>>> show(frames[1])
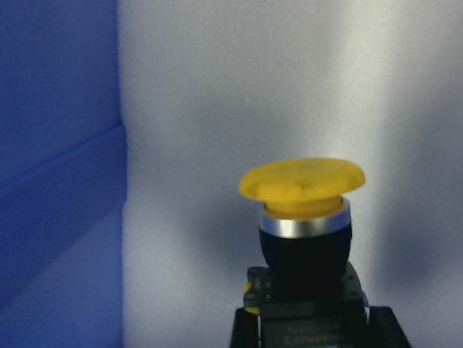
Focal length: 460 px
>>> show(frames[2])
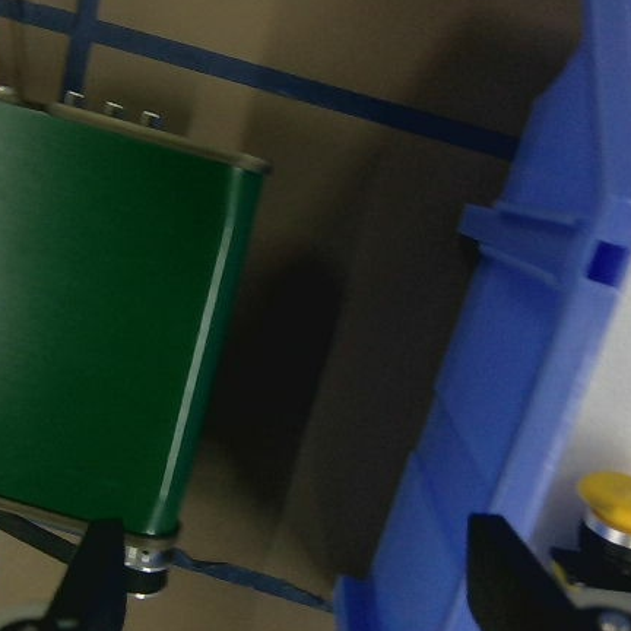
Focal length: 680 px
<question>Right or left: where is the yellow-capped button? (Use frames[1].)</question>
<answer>Right</answer>
